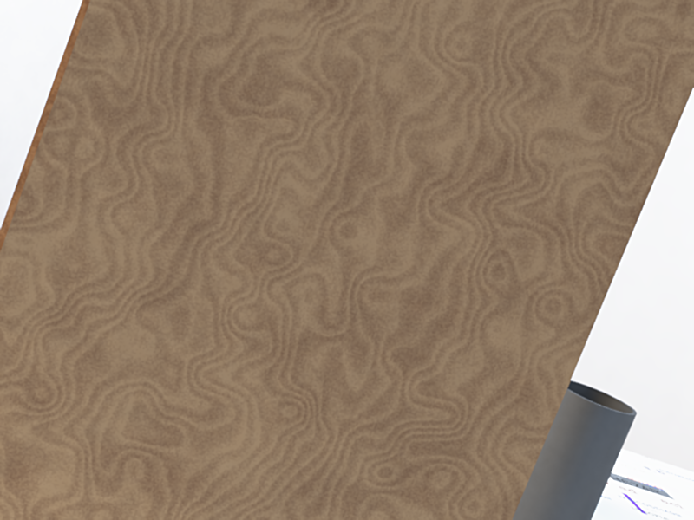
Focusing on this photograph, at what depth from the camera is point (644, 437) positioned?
5.019 meters

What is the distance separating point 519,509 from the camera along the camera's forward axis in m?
1.226

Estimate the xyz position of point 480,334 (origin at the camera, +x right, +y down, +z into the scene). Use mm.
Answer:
(60, 34, 725)

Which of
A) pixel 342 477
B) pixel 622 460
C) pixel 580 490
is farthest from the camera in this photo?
pixel 622 460

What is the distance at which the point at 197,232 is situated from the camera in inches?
27.57

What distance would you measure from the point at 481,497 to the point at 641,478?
2.812 feet

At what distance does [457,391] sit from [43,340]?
7.38 inches

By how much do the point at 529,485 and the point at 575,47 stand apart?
585mm

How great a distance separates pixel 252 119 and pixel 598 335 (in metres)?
4.609

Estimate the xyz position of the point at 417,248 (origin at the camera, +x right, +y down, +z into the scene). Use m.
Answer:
(0.032, -0.005, 0.713)

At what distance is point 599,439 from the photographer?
120.4 cm

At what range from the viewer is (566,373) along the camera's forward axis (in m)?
0.733

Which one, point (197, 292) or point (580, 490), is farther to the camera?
point (580, 490)

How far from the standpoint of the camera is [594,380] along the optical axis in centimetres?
519.1

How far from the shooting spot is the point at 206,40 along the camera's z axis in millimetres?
684

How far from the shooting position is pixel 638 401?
16.598 ft

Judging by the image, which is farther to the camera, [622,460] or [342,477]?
[622,460]

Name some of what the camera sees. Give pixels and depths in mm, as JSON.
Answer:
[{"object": "mug", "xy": [577, 456], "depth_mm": 1206}]
